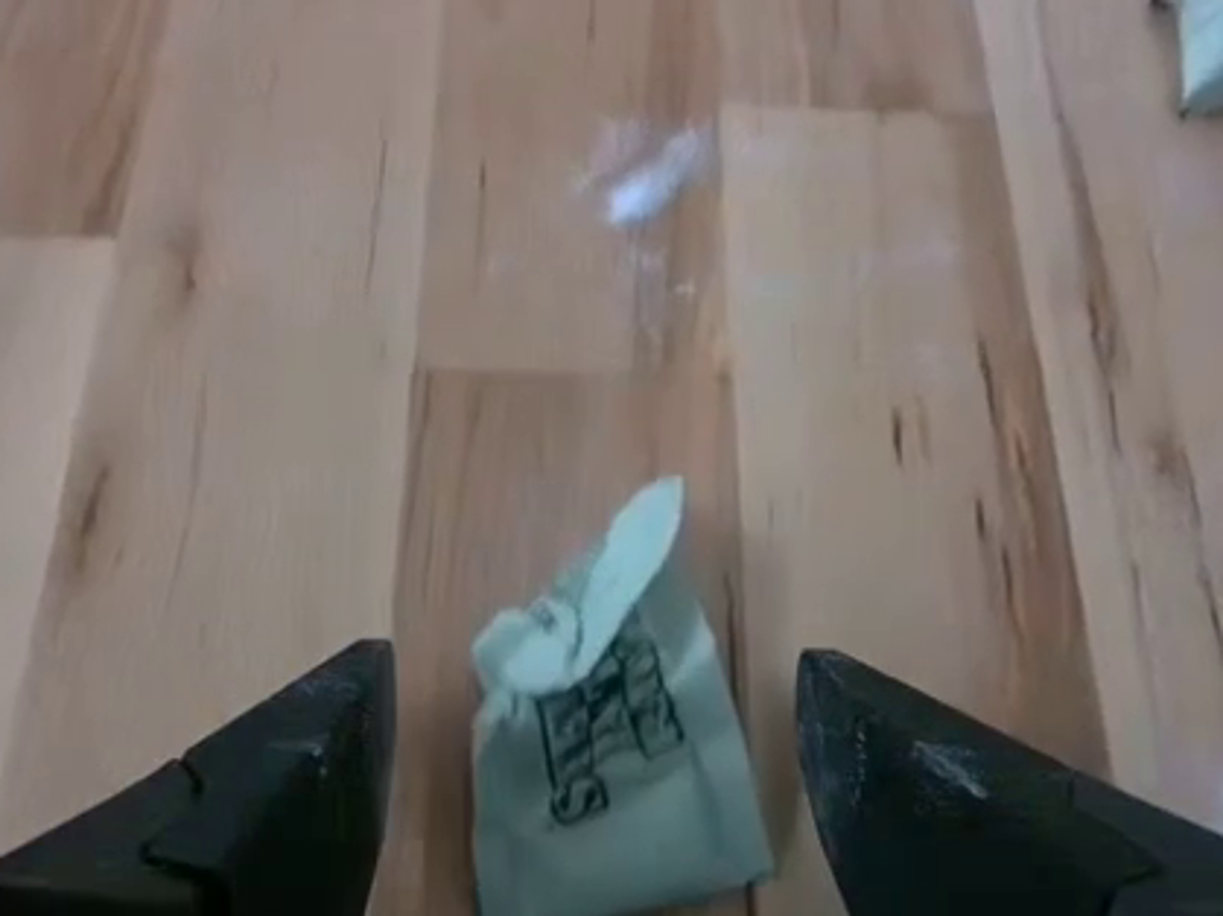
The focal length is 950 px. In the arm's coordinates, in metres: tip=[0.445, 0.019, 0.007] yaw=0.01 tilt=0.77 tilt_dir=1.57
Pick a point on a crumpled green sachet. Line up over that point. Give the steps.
Crumpled green sachet: at (605, 745)
Where the gripper would land: (610, 698)
Offset right in the picture ~ 0.000 m
Offset up in the picture ~ -0.005 m
Picture right, in the arm's axes = (cos(yaw), sin(yaw)) = (cos(0.01), sin(0.01)) = (1.000, 0.010)
Picture up, in the arm's axes = (-sin(yaw), cos(yaw)) = (-0.010, 1.000)
Move = offset right * picture right + offset up * picture up = 0.000 * (1.000, 0.010) + (-0.005) * (-0.010, 1.000) = (0.000, -0.005) m
Target = tip + move = (0.445, 0.019) + (0.000, -0.005) = (0.445, 0.014) m
Length of the move = sqrt(0.000**2 + (-0.005)**2) = 0.005 m
Already lined up (within 0.02 m)? 0.005 < 0.02, so yes
